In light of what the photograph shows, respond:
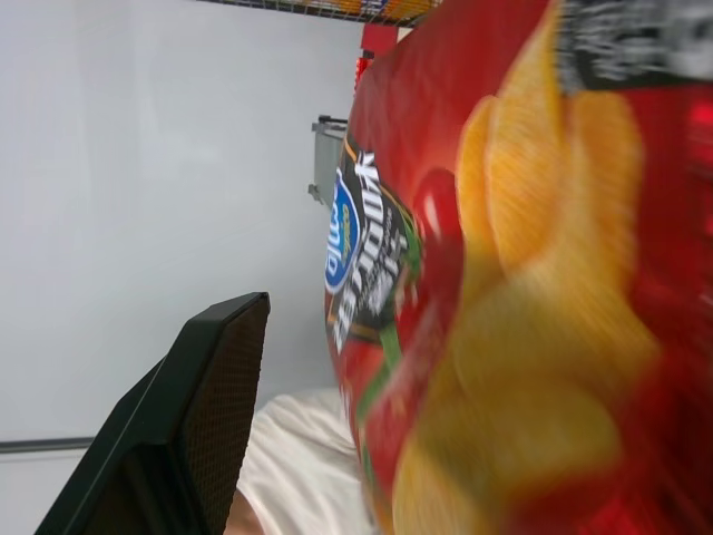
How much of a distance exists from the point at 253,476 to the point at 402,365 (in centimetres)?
89.6

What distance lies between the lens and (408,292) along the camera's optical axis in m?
0.134

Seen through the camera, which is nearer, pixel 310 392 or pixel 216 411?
pixel 216 411

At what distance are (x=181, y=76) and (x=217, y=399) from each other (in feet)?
2.851

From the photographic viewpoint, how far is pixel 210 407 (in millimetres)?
71

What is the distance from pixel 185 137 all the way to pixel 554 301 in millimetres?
874

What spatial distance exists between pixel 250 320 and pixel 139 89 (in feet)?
2.837

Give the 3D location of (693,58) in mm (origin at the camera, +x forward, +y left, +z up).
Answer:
(68, -53, 33)

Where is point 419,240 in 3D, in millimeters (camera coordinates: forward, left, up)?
(129, -19, 8)

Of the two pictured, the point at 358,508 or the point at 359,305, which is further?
the point at 358,508

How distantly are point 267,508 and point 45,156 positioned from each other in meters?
0.801

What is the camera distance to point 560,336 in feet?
0.252

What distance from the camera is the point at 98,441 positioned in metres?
0.063

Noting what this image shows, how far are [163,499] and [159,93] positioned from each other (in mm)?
885

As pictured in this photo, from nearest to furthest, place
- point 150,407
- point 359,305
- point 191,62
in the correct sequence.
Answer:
1. point 150,407
2. point 359,305
3. point 191,62

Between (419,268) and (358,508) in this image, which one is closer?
(419,268)

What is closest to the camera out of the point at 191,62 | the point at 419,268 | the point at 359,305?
the point at 419,268

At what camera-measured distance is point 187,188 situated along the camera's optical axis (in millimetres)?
860

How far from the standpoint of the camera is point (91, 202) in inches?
32.70

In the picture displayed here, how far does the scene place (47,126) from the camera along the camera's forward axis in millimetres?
782

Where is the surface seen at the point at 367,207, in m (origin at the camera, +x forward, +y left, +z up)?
(0.176, -0.004, 0.024)

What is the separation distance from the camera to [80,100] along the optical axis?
2.568 feet

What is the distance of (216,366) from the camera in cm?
7.4
